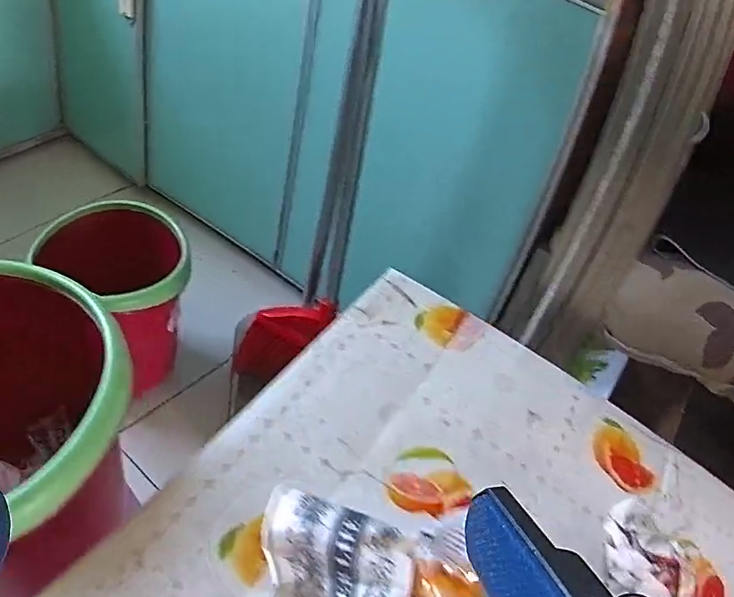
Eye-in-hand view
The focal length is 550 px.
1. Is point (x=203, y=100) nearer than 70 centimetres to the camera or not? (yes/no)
no
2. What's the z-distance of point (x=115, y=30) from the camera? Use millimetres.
1021
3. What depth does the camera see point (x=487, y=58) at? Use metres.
0.655
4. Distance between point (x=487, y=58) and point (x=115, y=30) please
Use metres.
0.831
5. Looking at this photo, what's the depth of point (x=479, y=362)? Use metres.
0.445
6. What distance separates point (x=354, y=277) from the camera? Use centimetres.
97.6
